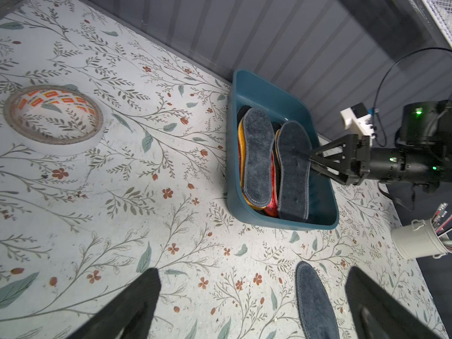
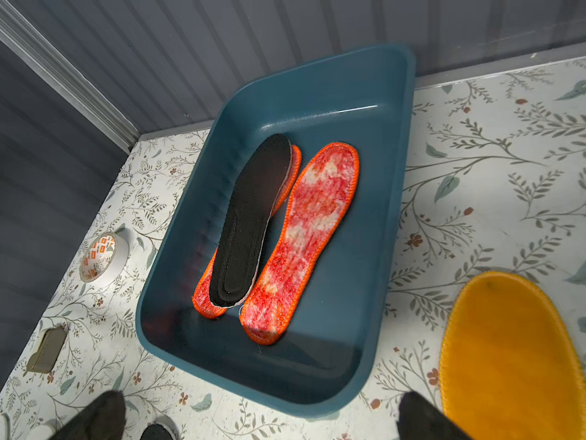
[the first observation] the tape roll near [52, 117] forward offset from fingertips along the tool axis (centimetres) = 19.8
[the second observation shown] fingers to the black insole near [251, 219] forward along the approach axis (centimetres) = 26.7
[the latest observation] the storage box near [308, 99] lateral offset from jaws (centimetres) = 5.6 to the right
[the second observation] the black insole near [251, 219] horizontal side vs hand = left
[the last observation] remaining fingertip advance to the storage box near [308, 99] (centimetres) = 35.3
